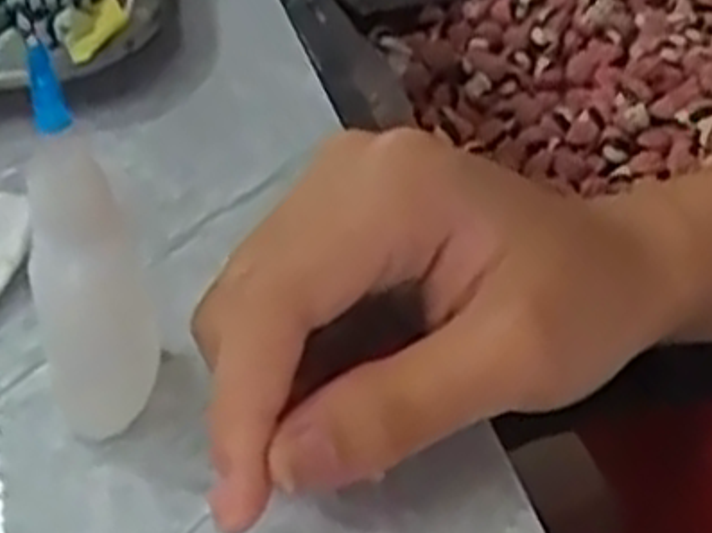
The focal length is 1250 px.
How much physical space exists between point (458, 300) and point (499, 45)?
24.23 inches

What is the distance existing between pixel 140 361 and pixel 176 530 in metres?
0.043

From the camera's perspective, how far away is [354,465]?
23.9 cm

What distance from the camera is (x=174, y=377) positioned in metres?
0.286

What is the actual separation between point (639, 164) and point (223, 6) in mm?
379

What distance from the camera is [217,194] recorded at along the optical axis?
344mm

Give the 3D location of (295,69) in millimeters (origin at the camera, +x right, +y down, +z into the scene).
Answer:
(-19, -61, 394)

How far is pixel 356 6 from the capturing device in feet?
2.786

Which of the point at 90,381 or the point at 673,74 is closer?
the point at 90,381

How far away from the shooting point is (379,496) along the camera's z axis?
0.844ft

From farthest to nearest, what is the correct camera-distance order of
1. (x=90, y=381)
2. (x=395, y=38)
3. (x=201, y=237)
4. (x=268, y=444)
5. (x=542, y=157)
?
(x=395, y=38) > (x=542, y=157) > (x=201, y=237) > (x=90, y=381) > (x=268, y=444)

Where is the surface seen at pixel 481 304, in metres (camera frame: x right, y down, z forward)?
(0.025, 0.008, 0.247)

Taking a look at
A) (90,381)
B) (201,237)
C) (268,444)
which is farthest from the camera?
(201,237)

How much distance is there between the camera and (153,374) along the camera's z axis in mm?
283

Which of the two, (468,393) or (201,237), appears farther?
(201,237)

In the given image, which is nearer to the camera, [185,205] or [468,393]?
[468,393]

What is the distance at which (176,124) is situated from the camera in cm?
37.5

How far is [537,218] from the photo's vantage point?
0.250m

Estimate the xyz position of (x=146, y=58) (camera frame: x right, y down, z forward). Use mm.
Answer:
(-64, -63, 387)

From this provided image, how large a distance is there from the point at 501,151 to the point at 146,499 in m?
0.549

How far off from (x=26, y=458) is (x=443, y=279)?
102 millimetres

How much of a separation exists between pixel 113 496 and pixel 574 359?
0.330ft

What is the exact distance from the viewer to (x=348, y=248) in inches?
9.40
